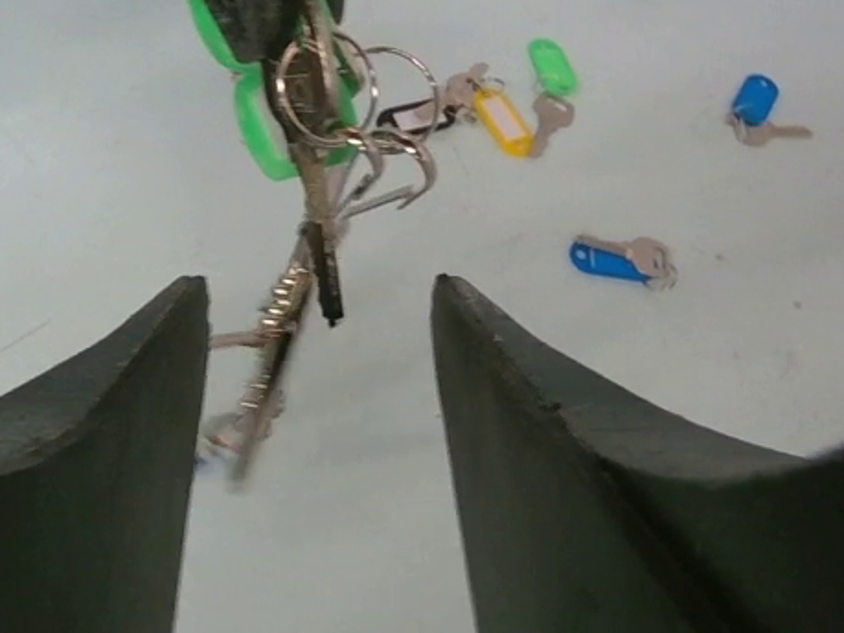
sideways alignment to the yellow-tagged key seen at column 502, row 120 (cm; positive means right): 10.6
the yellow-tagged key seen at column 502, row 120 distance from viewpoint (cm): 46.6
the green-capped key seen at column 558, row 78 depth along approach from the gripper tips (cm): 28.7
the green-capped key seen at column 558, row 78 left/right of gripper: right
